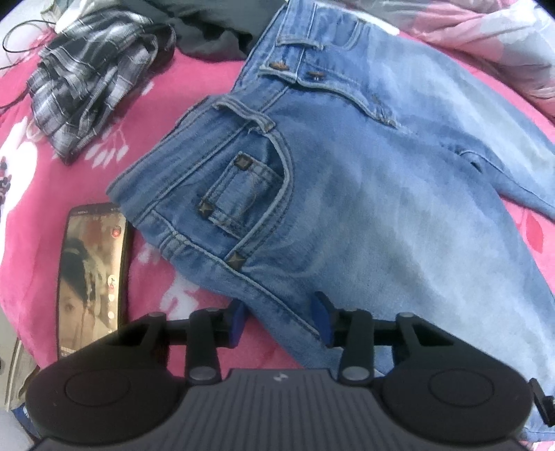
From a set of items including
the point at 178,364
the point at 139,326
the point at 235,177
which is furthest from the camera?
the point at 235,177

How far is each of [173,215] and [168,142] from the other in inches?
2.14

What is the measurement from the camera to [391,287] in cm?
15.6

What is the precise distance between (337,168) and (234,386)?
0.154 m

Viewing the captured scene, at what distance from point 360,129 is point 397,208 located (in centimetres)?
7.4

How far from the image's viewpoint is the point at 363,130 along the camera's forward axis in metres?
0.193

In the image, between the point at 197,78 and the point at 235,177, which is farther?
the point at 197,78

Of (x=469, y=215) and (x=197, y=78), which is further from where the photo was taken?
(x=197, y=78)

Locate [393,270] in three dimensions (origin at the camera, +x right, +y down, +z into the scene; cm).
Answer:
(7.7, 2.3, 15.8)

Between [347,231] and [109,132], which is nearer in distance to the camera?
[347,231]

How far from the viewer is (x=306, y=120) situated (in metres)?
0.188

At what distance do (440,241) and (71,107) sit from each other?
35.1 centimetres

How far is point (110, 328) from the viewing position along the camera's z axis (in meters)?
0.148

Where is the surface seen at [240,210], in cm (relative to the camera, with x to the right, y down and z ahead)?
(-2.4, -1.7, 16.8)

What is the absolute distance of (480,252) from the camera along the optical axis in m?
0.159

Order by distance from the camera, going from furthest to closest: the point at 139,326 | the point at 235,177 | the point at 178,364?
the point at 235,177, the point at 178,364, the point at 139,326

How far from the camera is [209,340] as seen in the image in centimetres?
7.6

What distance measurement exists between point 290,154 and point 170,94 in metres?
0.152

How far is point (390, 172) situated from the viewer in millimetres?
179

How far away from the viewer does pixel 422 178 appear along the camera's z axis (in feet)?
0.577

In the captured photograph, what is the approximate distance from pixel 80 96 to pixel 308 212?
24.7 cm

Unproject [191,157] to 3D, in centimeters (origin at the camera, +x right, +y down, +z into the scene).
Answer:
(-5.9, -5.4, 17.0)

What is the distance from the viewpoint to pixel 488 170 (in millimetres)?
177
